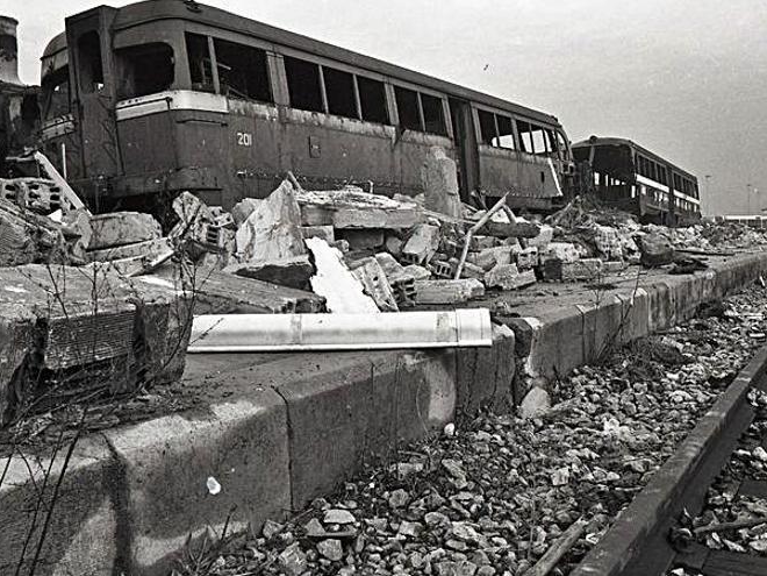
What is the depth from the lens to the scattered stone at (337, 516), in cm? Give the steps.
Edges: (323, 518), (356, 520)
Actual size across the line of sight ≈ 12.3 cm
Apparent size = √((356 − 323)² + (520 − 518)²) = 33 px
Focal length ≈ 700 px
Depth = focal length × actual size ÷ apparent size = 700 × 12.3 ÷ 33 = 260.9 cm
